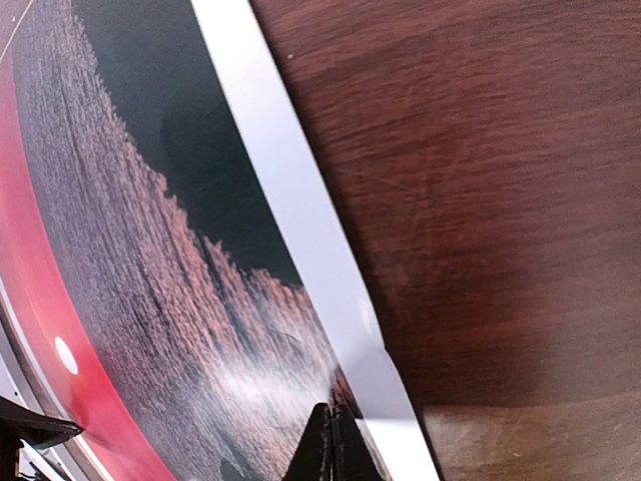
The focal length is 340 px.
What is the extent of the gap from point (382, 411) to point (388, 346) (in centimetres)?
2.4

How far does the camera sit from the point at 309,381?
3.89 inches

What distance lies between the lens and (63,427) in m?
0.184

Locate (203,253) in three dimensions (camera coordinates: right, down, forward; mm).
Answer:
(-37, 4, 100)

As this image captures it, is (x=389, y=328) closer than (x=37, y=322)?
Yes

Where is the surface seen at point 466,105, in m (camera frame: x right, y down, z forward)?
(0.032, -0.030, 0.069)

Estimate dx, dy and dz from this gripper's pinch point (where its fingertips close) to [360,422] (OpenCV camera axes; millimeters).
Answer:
(9, 4, 5)

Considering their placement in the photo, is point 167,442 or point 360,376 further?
point 167,442

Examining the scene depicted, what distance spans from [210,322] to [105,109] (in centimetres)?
8.9

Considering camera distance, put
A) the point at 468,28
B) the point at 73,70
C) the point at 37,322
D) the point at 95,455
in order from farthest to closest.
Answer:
1. the point at 95,455
2. the point at 37,322
3. the point at 73,70
4. the point at 468,28

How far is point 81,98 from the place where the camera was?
109 mm

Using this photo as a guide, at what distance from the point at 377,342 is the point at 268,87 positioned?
73 millimetres

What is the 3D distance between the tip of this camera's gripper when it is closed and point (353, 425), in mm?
15

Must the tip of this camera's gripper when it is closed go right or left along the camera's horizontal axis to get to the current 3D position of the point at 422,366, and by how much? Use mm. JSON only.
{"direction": "right", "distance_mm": 25}

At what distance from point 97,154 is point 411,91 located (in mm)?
116

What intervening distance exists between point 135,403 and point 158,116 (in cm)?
14.1

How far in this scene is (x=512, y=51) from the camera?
2.43 inches

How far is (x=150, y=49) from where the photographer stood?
0.091 m

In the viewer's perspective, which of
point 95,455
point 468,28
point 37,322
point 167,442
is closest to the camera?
point 468,28

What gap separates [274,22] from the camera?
7.8 cm

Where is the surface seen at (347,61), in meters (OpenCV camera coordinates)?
(0.005, -0.043, 0.075)

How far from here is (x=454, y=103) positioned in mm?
70

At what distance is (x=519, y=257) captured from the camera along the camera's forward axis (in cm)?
7.3

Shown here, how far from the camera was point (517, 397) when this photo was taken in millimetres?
80

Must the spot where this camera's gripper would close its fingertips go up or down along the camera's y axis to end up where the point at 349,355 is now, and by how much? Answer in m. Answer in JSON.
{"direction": "up", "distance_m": 0.022}

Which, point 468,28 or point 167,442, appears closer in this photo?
point 468,28

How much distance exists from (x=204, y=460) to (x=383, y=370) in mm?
115
